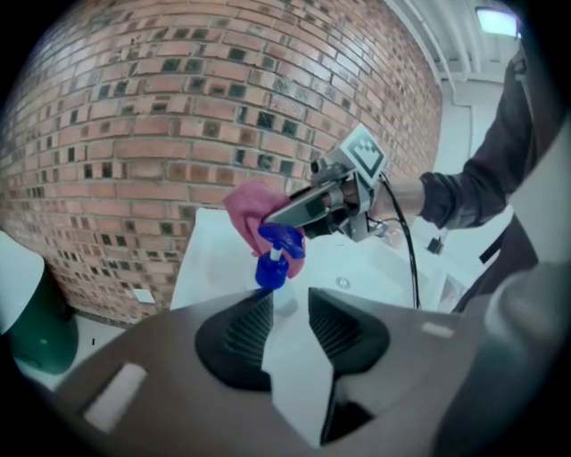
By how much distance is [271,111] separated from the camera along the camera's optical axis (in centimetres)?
32.2

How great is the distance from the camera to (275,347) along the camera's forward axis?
0.15 metres

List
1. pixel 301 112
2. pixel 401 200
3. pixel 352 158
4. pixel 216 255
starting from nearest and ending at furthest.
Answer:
pixel 352 158
pixel 401 200
pixel 216 255
pixel 301 112

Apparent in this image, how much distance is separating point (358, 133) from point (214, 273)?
0.33m

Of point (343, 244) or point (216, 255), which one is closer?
point (216, 255)

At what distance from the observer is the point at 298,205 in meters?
0.16

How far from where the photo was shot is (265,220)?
16.1 cm

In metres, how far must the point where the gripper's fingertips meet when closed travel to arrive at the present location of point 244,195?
0.11

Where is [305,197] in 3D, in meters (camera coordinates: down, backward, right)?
(-0.033, -0.155, 0.021)

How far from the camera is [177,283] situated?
176mm

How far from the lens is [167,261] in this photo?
1.295 ft

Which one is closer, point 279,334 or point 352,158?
point 352,158

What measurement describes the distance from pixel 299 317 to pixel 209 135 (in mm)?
473

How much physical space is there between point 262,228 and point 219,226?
311mm

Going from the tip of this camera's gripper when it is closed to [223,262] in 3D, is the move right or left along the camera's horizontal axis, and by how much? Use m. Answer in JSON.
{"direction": "left", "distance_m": 0.149}

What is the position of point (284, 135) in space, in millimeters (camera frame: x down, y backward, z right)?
(-279, -370, -10)

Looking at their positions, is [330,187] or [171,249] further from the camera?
[171,249]

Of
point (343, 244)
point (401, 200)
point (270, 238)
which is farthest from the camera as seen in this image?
point (343, 244)

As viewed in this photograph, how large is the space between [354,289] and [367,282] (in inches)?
2.50

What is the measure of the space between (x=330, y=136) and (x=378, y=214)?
0.38 metres

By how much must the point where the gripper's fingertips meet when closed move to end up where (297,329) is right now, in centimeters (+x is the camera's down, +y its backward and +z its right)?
(11.3, -7.3, 0.8)

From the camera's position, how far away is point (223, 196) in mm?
388

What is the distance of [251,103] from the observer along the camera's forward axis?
292 mm

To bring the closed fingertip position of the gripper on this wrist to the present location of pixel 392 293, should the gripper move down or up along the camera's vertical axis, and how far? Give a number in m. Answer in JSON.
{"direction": "down", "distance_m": 0.145}

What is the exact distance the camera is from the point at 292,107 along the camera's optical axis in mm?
334

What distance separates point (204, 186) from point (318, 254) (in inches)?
15.61

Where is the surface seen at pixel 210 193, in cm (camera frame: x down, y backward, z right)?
(-9.7, -36.7, -23.2)
